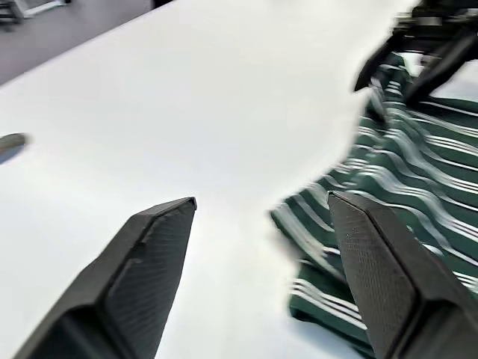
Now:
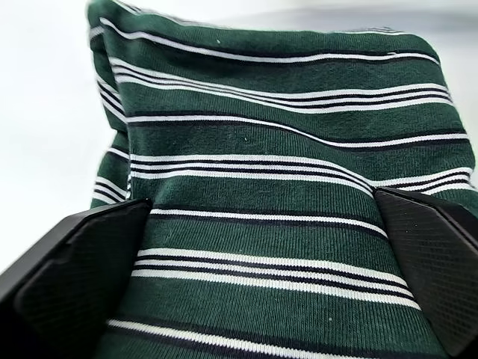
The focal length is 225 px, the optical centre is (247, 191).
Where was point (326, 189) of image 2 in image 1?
[421, 182]
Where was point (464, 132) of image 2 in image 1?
out of view
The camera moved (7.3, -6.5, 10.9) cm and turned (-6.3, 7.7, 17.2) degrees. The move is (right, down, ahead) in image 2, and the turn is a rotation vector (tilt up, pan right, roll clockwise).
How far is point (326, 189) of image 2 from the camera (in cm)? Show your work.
In image 1: (421, 182)
Lens distortion: small
Without the rotation = (421, 182) rotated by (6.3, -7.7, -17.2) degrees = (367, 115)
Parallax in y = 115 - 189 = -74 px
Pixels from centre = 115 - 191 = -76 px
Depth = (focal length × move down - pixels from centre × move ahead) / parallax = (225 × (-6.5) - (-76) × 10.9) / (-74) = (-1462.5 - (-828.4)) / (-74) = -634.1 / (-74) = 8.6 cm
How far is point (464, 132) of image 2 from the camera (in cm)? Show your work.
In image 1: out of view, so can't triangulate
Depth ≈ 10.3 cm
